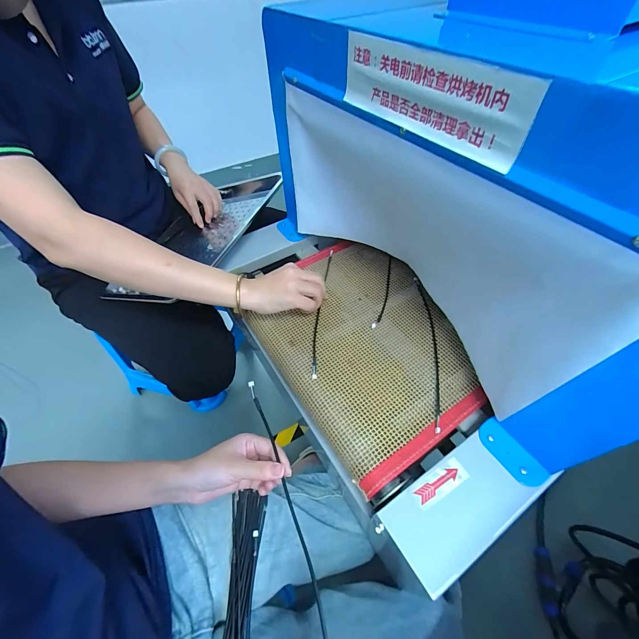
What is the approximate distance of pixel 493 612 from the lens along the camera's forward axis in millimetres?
792

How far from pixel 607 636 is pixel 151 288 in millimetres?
1113

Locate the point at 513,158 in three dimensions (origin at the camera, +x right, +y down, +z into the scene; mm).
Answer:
(146, -121, 234)

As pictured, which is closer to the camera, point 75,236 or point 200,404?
point 75,236

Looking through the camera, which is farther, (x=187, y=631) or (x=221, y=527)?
(x=221, y=527)

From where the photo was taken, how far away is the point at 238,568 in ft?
1.244

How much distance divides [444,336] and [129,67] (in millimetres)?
911

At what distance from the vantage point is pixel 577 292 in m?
0.251

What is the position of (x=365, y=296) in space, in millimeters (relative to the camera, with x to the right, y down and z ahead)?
(81, -40, 546)

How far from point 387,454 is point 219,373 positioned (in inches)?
16.08

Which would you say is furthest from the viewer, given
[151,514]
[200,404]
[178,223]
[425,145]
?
[200,404]

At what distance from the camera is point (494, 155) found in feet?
0.804

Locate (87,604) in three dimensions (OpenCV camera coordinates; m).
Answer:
(-0.200, 0.245, 0.267)

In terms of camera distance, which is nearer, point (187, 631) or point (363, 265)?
point (187, 631)

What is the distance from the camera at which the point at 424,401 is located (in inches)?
16.70

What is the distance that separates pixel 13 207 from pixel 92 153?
24.4 cm

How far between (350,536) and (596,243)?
47.1 centimetres

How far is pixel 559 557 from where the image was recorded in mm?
800

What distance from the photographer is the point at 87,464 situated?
33.9 centimetres

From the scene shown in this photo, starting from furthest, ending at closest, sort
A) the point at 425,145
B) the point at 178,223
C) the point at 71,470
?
the point at 178,223 → the point at 71,470 → the point at 425,145

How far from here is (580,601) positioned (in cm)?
70.3

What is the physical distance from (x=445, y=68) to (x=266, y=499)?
20.87 inches

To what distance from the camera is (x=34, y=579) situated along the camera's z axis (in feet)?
0.822
